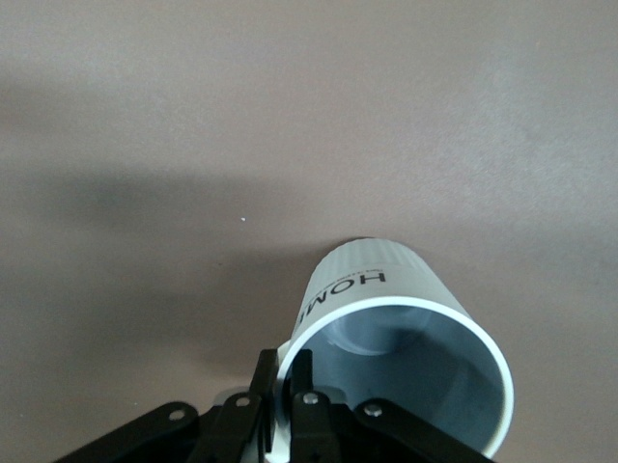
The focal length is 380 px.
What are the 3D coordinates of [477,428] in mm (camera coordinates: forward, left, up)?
(140, -63, -74)

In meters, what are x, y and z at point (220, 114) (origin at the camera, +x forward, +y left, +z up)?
(0.220, 0.054, 0.070)

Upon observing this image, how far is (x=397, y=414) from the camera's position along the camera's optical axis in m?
0.107

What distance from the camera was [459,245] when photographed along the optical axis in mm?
224

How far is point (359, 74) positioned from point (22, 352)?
11.15 inches

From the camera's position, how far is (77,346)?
24.7 centimetres

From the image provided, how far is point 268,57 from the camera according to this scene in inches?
8.43

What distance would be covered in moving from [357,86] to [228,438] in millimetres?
188

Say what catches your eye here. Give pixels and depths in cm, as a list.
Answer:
- cup (386, 318): 21.8 cm

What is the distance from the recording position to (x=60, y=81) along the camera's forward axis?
221mm

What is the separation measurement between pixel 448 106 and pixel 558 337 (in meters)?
0.156

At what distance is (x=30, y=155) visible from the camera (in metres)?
0.229

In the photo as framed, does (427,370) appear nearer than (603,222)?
Yes

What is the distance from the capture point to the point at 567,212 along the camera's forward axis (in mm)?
217

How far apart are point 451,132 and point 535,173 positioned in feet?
0.179

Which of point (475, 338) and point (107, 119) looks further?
point (107, 119)

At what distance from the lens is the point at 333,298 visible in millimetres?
139

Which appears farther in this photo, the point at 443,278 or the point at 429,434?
the point at 443,278
